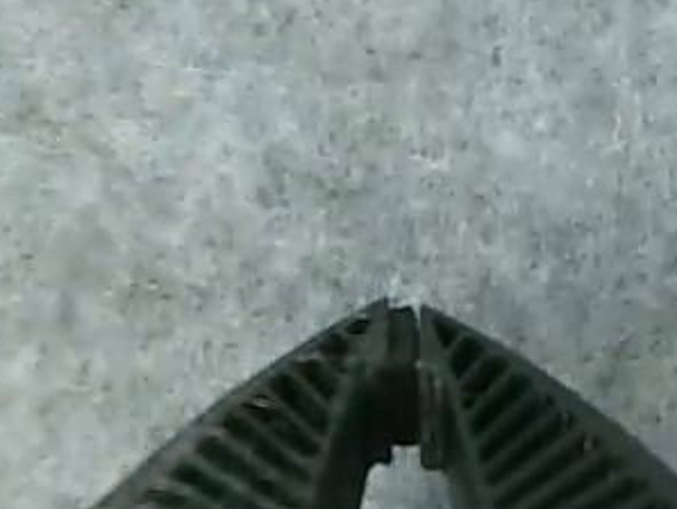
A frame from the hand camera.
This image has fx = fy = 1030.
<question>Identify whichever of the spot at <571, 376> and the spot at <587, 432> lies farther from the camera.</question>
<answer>spot at <571, 376></answer>
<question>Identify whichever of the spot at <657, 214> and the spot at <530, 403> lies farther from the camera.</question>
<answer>spot at <657, 214></answer>
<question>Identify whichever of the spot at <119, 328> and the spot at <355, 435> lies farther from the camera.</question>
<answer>spot at <119, 328></answer>
